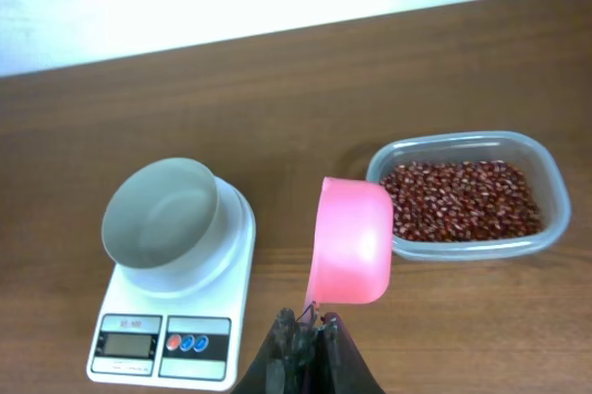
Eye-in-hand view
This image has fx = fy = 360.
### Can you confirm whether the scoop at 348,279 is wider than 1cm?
Yes

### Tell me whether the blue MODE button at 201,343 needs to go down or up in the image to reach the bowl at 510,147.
up

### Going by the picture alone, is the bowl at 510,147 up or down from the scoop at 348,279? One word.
up

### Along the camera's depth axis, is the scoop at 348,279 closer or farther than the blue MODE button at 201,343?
closer

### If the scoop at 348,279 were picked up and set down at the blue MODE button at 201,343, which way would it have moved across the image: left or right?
left

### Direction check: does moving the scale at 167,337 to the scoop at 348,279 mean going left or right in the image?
right

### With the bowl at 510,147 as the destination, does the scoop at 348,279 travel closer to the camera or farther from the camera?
farther

